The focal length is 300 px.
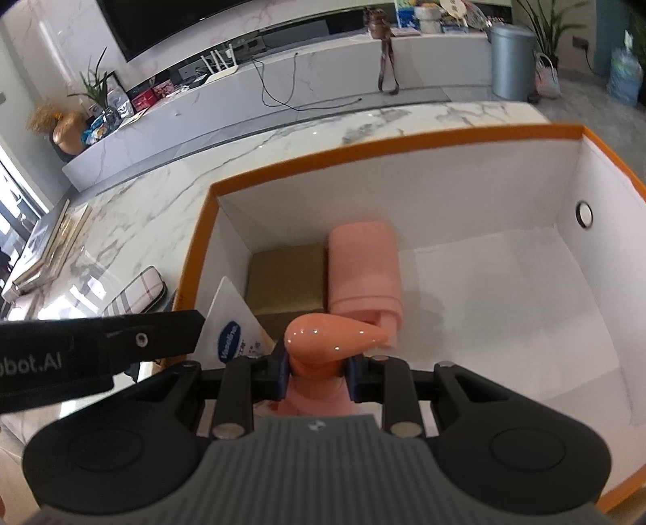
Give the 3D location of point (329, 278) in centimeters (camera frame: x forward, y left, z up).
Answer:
(21.0, -0.8, -0.5)

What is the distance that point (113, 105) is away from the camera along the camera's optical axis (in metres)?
1.561

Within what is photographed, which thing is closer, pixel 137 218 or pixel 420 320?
pixel 420 320

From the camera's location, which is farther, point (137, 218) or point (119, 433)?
point (137, 218)

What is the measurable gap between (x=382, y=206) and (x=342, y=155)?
0.052 meters

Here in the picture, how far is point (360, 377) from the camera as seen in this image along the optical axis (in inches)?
3.53

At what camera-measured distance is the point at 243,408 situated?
0.063 meters

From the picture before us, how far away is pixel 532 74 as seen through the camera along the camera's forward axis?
96.9 centimetres

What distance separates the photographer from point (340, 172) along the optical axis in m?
0.189

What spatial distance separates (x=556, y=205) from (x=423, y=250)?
13.7 cm

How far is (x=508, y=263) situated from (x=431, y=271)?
0.234 ft

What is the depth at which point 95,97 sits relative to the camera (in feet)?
4.641

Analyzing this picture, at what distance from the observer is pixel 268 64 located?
129.8 centimetres

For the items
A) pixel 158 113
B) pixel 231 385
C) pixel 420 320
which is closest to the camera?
pixel 231 385

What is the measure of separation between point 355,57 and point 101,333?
5.402 ft

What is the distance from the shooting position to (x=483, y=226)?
230 mm

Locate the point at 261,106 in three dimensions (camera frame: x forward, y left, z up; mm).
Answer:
(1499, 318, 928)

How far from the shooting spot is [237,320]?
0.482 feet

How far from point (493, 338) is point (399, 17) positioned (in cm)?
181.6

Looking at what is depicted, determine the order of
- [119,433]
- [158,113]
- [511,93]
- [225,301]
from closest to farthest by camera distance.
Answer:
[119,433]
[225,301]
[511,93]
[158,113]

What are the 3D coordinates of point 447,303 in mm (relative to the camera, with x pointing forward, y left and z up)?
(220, -101, -25)

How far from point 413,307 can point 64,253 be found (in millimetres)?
649

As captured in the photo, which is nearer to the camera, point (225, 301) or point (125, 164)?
point (225, 301)
